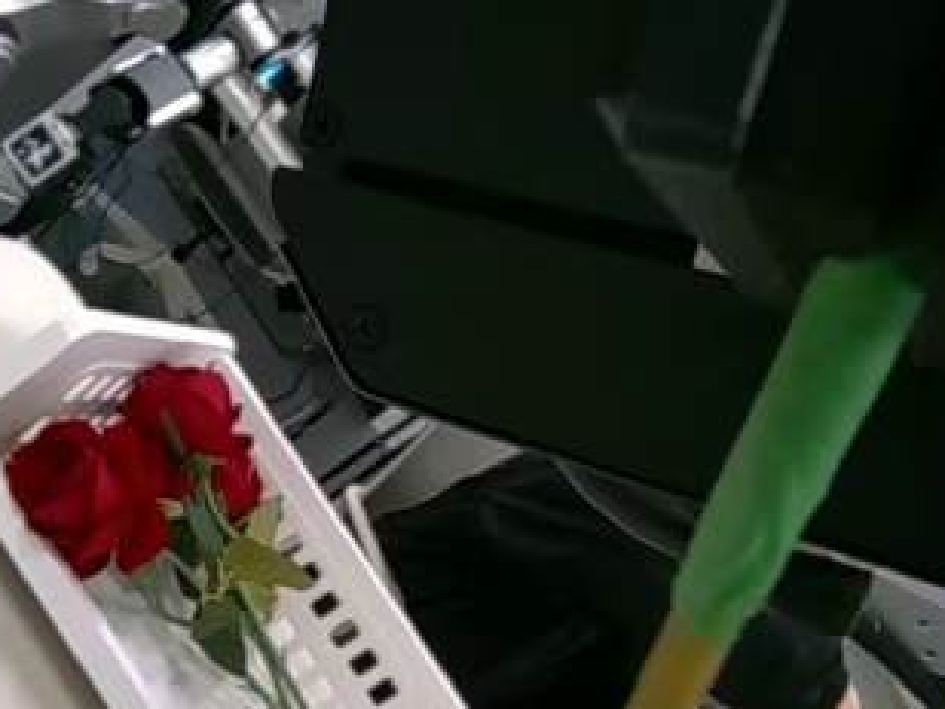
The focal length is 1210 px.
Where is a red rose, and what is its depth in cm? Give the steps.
Pixel: (200, 411)
Edges: (123, 405), (236, 415)
Span in pixels = sqrt((236 - 123)^2 + (415 - 405)^2) = 113 px
Real span ≈ 7.2 cm
Depth = focal length * real span / span in pixels = 1210 * 7.2 / 113 = 77.1 cm
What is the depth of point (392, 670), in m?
0.87
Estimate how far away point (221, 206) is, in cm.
350.1
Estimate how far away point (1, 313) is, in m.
0.87
